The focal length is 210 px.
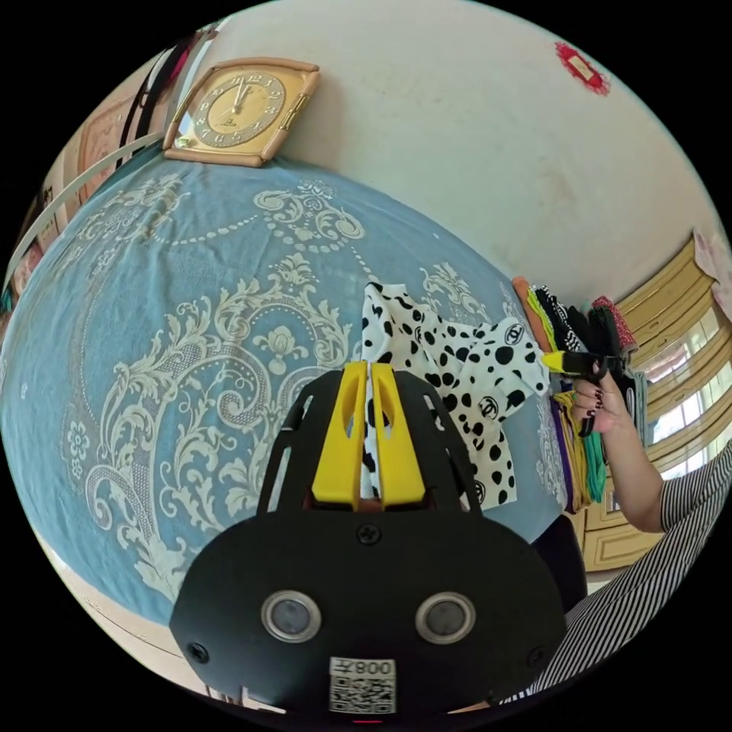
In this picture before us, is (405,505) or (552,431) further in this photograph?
(552,431)

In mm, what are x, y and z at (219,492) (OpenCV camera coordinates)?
(-146, 119, 157)

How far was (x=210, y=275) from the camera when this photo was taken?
0.237 meters

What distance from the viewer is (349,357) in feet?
0.972

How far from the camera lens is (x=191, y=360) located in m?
0.191

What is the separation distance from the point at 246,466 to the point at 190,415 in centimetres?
8.0

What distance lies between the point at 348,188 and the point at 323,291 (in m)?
0.484

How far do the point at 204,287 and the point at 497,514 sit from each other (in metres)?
0.608

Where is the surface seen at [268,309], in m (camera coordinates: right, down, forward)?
(-0.137, -0.082, 0.264)

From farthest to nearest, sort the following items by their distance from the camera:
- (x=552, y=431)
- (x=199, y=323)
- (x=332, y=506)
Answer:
(x=552, y=431) → (x=199, y=323) → (x=332, y=506)

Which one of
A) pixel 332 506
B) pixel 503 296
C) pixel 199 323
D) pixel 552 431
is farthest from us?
pixel 503 296

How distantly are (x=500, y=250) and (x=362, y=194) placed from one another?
729 mm

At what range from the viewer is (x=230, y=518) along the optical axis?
15.1 cm

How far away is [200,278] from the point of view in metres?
0.228

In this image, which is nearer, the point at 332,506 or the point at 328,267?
the point at 332,506

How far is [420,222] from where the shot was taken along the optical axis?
638 mm

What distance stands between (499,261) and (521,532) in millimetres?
1134

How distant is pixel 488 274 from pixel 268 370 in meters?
0.924

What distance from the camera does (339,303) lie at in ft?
1.078

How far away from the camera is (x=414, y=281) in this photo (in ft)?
1.499

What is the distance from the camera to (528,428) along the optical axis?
1.506 ft

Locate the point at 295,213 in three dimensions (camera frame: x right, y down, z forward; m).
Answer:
(-0.159, -0.337, 0.371)

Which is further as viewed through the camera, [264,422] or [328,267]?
[328,267]
